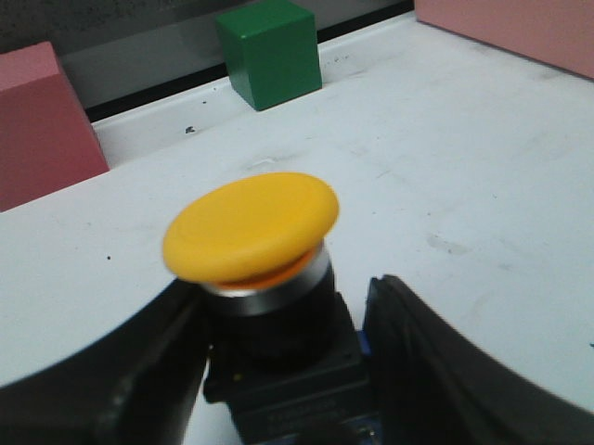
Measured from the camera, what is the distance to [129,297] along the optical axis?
184 mm

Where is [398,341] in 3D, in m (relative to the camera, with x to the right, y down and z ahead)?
(0.021, 0.029, 0.095)

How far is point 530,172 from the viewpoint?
207mm

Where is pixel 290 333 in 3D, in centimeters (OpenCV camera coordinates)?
(-0.2, 2.9, 10.2)

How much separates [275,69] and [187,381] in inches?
8.71

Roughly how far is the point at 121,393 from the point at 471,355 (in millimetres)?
58

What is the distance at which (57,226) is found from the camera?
227 millimetres

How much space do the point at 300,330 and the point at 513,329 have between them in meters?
0.083

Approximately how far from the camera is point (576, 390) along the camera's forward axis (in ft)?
0.425

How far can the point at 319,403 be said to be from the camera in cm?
10.6

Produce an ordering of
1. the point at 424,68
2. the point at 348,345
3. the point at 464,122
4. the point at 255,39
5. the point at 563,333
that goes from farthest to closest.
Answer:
the point at 424,68 > the point at 255,39 > the point at 464,122 > the point at 563,333 > the point at 348,345

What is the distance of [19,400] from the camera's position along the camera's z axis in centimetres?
6.3

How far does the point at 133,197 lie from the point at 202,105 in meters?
0.099

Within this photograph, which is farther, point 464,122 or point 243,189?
point 464,122

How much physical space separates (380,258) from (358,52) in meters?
0.211

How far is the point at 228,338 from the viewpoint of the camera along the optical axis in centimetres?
10.9

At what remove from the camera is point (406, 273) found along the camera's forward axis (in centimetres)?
17.2

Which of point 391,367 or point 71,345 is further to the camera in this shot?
point 71,345

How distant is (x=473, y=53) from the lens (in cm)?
30.8

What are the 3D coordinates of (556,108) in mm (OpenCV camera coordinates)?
(137, -49, 242)

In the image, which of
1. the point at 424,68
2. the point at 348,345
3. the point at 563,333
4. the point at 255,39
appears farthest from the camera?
the point at 424,68

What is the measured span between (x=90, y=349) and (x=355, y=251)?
0.121m
